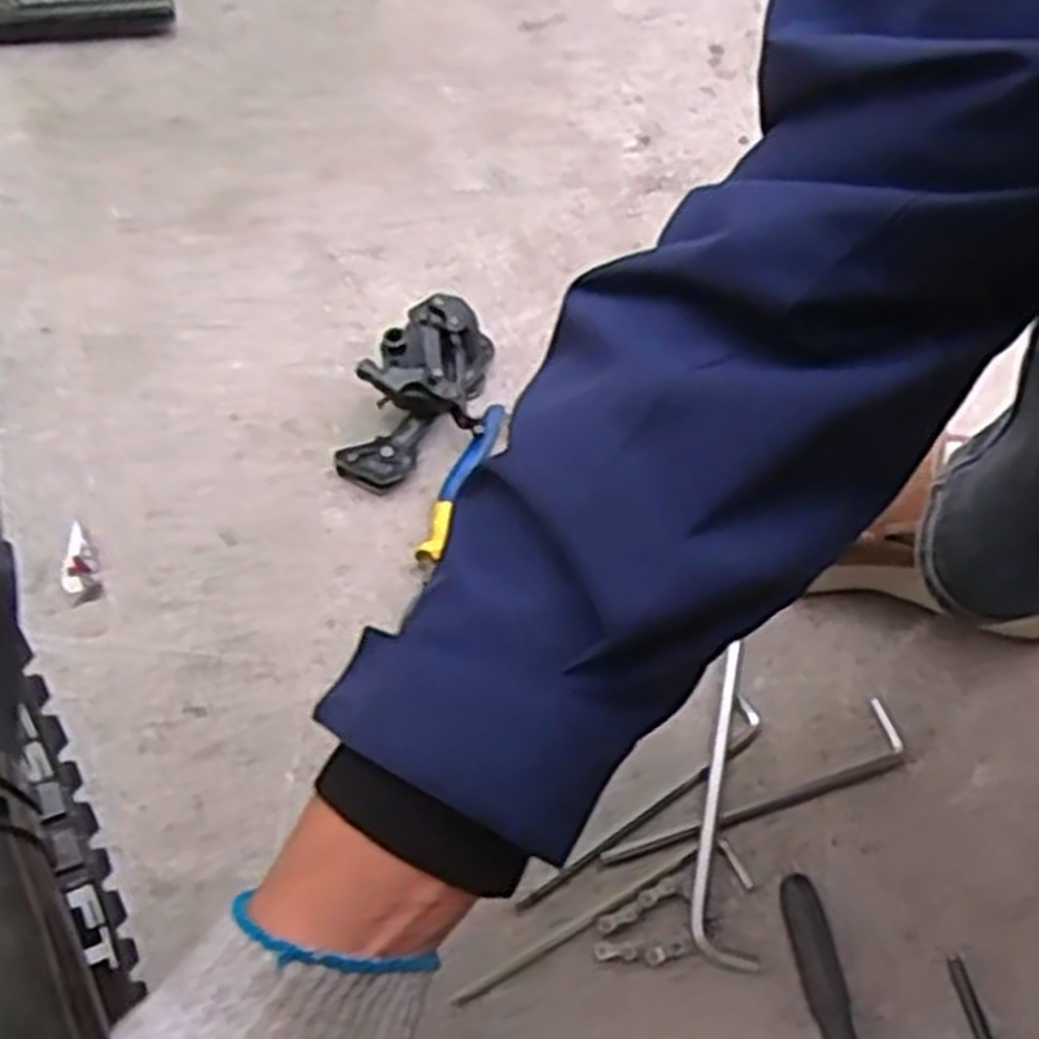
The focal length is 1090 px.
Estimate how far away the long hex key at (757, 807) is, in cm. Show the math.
Edge pixels: (605, 866), (885, 705)
Actual size ≈ 17.7 cm
Size in the image = √((885 − 605)² + (866 − 705)²) = 323 px
Distance from the camera = focal length × actual size / size in the image = 1090 × 17.7 / 323 = 59.7 cm
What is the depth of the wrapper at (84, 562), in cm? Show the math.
Edge pixels: (74, 520), (87, 602)
Actual size ≈ 4.9 cm
Size in the image = √((87 − 74)² + (602 − 520)²) = 83 px
Distance from the camera = focal length × actual size / size in the image = 1090 × 4.9 / 83 = 64.3 cm
